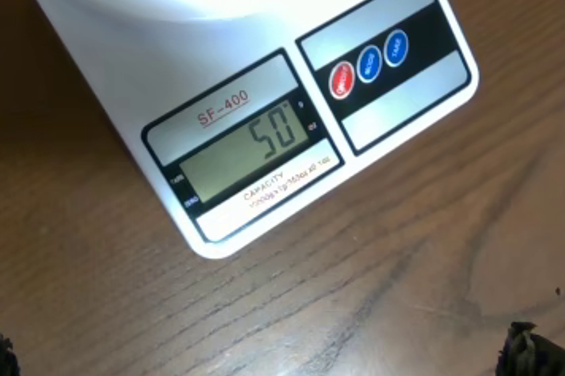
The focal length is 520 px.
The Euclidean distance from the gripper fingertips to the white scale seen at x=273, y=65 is 13.9 centimeters.
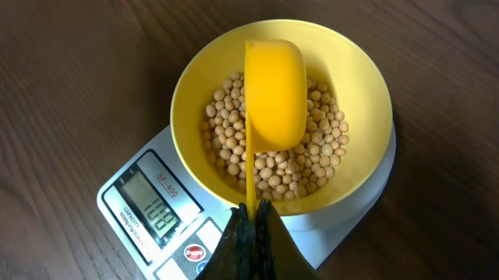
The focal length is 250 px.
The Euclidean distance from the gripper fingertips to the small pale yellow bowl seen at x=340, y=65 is 11.6 centimeters.
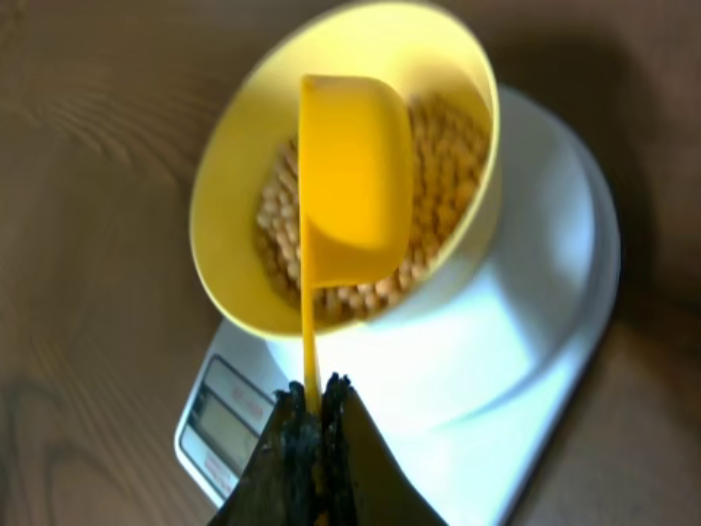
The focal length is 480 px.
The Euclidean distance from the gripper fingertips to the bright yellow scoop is 6.8 centimeters.
